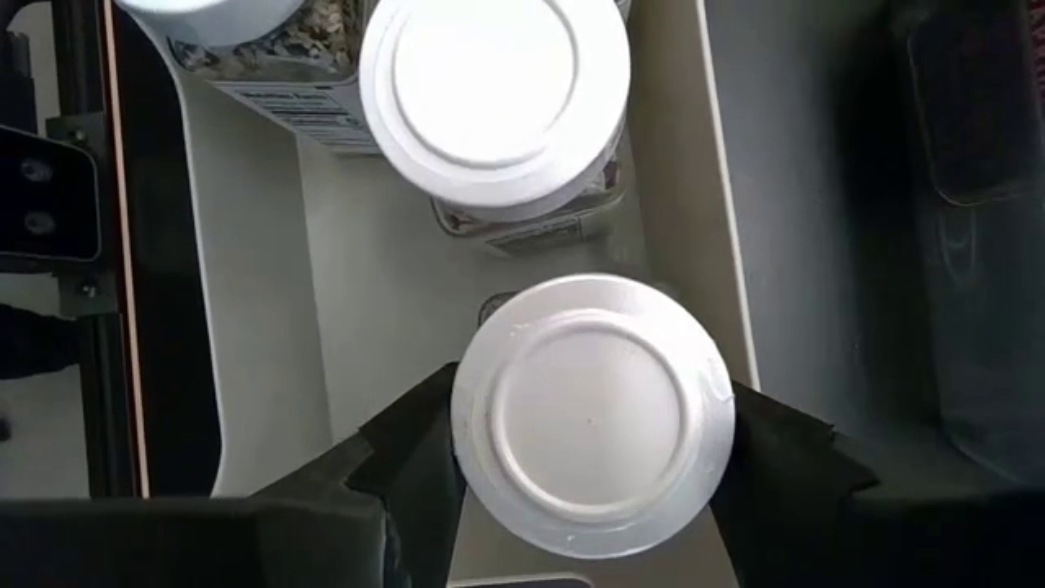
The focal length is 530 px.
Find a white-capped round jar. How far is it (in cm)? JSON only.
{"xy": [495, 79], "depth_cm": 8.5}
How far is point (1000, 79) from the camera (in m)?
0.148
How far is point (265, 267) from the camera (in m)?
0.175
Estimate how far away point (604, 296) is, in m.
0.084
